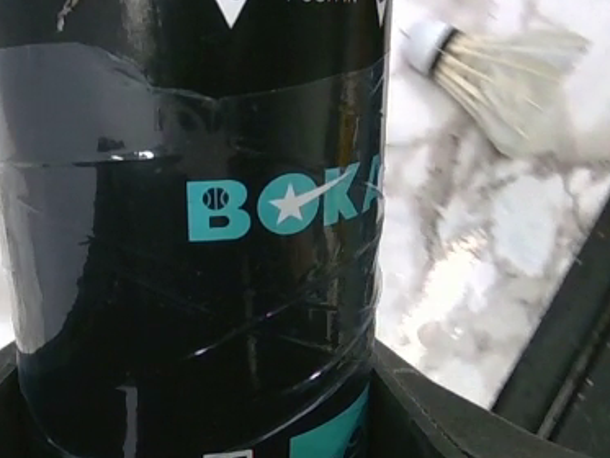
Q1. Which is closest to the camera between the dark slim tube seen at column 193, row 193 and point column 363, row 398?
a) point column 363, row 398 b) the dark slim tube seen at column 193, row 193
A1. b

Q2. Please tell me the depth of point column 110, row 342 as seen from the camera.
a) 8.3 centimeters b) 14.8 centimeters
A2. a

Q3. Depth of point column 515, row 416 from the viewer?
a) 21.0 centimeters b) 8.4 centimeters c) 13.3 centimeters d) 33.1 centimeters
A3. d

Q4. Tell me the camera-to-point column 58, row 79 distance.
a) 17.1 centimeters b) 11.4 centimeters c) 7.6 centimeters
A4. c

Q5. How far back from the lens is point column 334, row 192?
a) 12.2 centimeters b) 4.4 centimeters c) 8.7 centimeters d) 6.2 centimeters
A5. c

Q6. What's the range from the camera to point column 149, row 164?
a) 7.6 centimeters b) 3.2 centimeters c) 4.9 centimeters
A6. a

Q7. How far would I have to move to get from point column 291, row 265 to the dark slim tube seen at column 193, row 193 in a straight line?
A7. 1.6 centimeters

